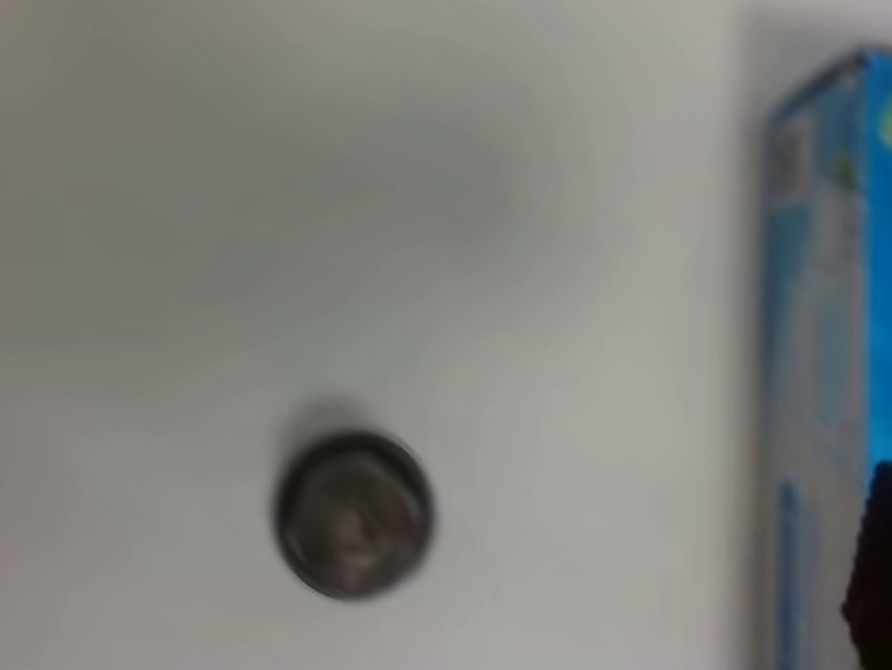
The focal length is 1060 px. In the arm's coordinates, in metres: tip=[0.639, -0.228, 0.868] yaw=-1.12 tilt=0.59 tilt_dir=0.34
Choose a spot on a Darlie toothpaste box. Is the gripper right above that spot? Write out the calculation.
Darlie toothpaste box: at (861, 348)
Going straight down, the gripper lands at: (370, 517)
Gap right in the picture ≈ 0.088 m
Gap up in the picture ≈ 0.031 m
Picture right, in the arm's axes = (cos(yaw), sin(yaw)) = (cos(-1.12), sin(-1.12)) = (0.436, -0.900)
Picture up, in the arm's axes = (-sin(yaw), cos(yaw)) = (0.900, 0.436)
Move = gap right * picture right + gap up * picture up = 0.088 * (0.436, -0.900) + 0.031 * (0.900, 0.436) = (0.066, -0.066) m
Goal = tip + move = (0.639, -0.228) + (0.066, -0.066) = (0.705, -0.294) m
Length of the move = sqrt(0.066^2 + (-0.066)^2) = 0.093 m
Lined up (within 0.02 m)? 0.093 >= 0.02, so no
